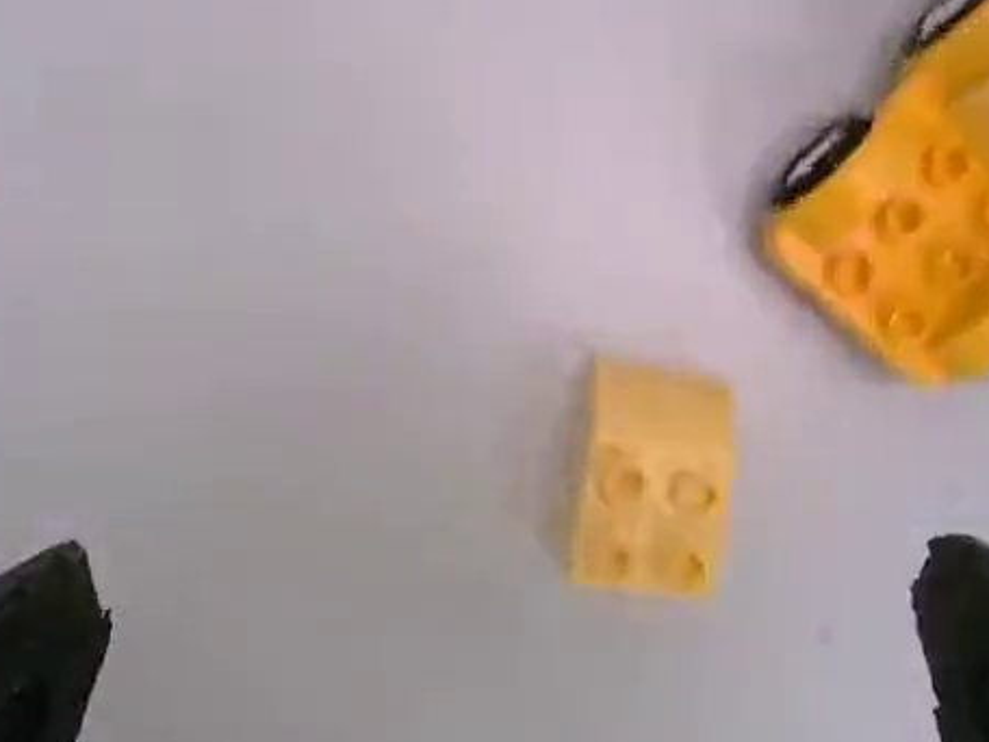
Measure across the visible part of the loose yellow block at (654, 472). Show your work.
Real size ≈ 4.9 cm
Opposite edges: (639, 590), (668, 370)
Size in pixels = √((668 − 639)² + (590 − 370)²) = 222 px
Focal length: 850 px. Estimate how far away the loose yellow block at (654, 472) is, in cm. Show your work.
Distance = focal length × real size ÷ size in pixels = 850 × 4.9 ÷ 222 = 18.8 cm
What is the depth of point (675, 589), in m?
0.181
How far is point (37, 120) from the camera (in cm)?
19.4
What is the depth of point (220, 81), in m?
0.196
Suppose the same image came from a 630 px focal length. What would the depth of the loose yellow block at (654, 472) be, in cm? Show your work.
Distance = focal length × real size ÷ size in pixels = 630 × 4.9 ÷ 222 = 13.9 cm
